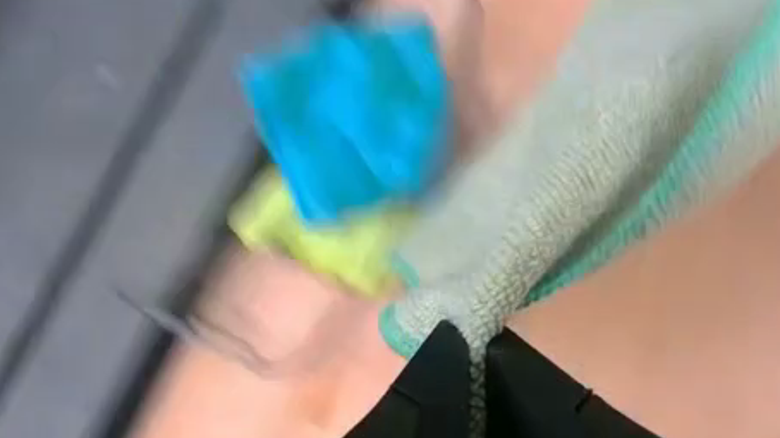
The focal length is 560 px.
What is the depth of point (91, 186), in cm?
180.5
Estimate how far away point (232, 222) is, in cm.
42.5
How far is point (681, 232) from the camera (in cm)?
34.5
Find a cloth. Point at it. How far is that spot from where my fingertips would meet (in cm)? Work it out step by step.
Where the fingertips would meet: at (475, 355), depth ≈ 11.0 cm
Cloth: at (347, 91), depth ≈ 37.6 cm
Forward = object depth − fingertip depth = 37.6 − 11.0 = 26.6 cm
Right of the fingertips ≈ -6.2 cm
Down from the fingertips ≈ -13.1 cm
Total distance = √(forward² + right² + down²) = √(26.6² + (-6.2)² + (-13.1)²) = 30.3 cm
